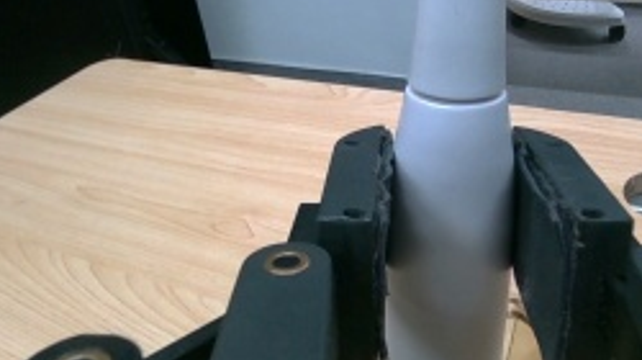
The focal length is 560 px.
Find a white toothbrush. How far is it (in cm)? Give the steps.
Position in the image: (453, 150)
Edges: (396, 136), (509, 141)
Size in the image = √((509 − 396)² + (141 − 136)²) = 113 px
True size ≈ 1.8 cm
Depth = focal length × true size ÷ size in the image = 560 × 1.8 ÷ 113 = 8.9 cm
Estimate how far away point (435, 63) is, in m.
0.086
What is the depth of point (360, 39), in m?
1.497
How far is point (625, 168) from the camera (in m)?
0.363
